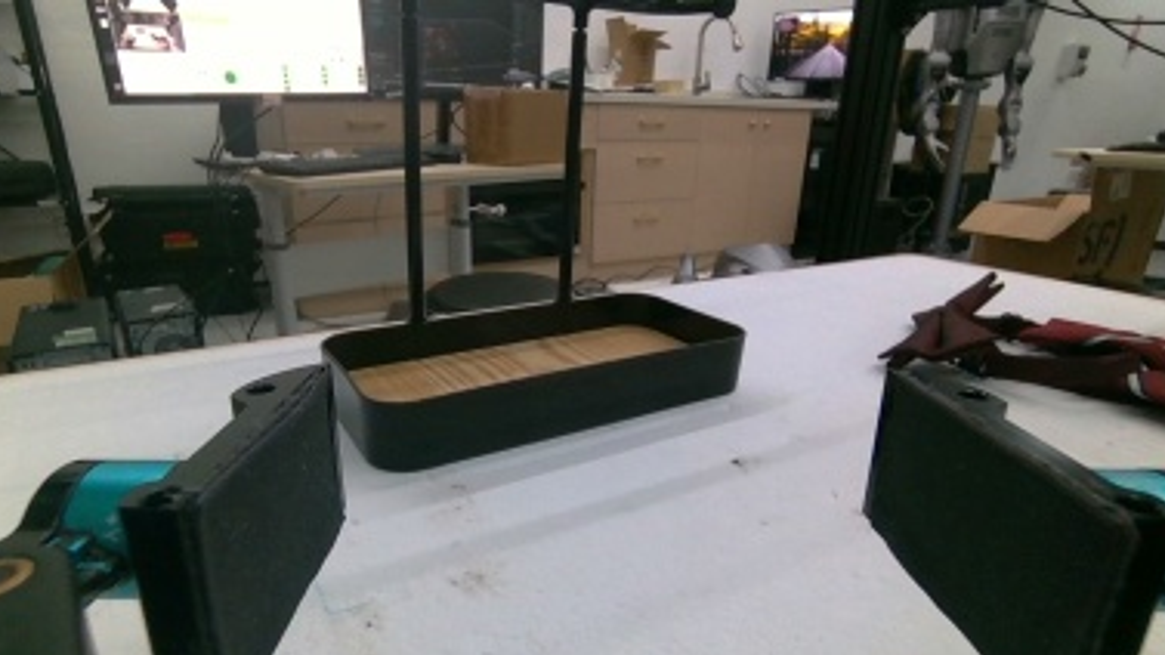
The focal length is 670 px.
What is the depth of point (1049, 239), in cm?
188.6
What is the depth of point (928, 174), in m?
3.38
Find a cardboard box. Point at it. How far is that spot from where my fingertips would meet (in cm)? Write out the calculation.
Where the fingertips would meet: pixel (595, 414), depth ≈ 11.4 cm
Cardboard box: pixel (511, 115), depth ≈ 161.9 cm
Forward = object depth − fingertip depth = 161.9 − 11.4 = 150.5 cm
Right of the fingertips ≈ -7.4 cm
Down from the fingertips ≈ -62.2 cm
Distance = √(forward² + right² + down²) = √(150.5² + (-7.4)² + (-62.2)²) = 163.0 cm
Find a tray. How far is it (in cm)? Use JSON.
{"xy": [477, 393], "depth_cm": 26.6}
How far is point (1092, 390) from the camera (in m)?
0.34
